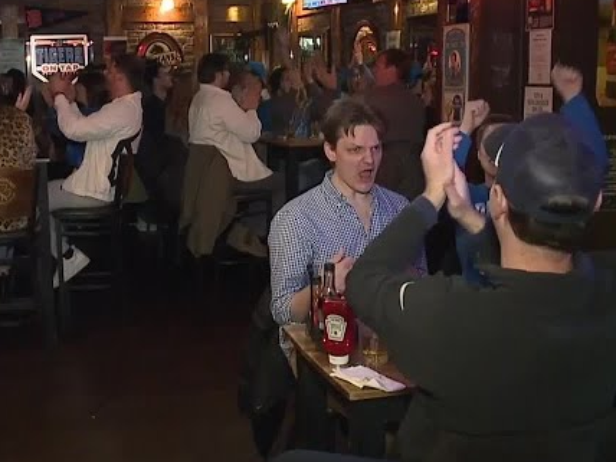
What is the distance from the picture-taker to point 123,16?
953 centimetres

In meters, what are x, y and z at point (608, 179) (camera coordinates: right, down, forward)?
(1.45, -0.25, 4.50)

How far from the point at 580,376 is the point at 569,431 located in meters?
0.12

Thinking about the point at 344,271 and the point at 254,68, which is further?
the point at 254,68

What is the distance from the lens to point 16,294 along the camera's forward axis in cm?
510

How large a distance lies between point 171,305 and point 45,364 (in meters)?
1.12

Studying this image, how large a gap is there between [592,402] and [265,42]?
8641 millimetres

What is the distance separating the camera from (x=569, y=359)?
170 centimetres

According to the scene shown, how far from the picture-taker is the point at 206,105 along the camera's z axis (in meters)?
5.30

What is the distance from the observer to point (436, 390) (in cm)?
173

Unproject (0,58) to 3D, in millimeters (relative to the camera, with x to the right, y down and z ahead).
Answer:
(-3161, -1779, 9126)

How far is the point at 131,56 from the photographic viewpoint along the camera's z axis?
4981 millimetres

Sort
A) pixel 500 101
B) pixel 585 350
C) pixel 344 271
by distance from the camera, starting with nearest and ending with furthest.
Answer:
pixel 585 350 < pixel 344 271 < pixel 500 101

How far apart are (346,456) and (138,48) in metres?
8.06

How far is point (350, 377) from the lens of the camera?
87.2 inches

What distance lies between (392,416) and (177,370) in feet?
6.95

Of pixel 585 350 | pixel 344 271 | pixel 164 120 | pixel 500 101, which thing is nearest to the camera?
pixel 585 350

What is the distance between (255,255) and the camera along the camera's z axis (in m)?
5.53

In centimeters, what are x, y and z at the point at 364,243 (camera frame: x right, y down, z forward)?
(17, 4, 278)

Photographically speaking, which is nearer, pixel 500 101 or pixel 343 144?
pixel 343 144

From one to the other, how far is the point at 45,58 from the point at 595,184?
8.39m

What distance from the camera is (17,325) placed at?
4639 millimetres

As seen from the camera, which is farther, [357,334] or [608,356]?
[357,334]
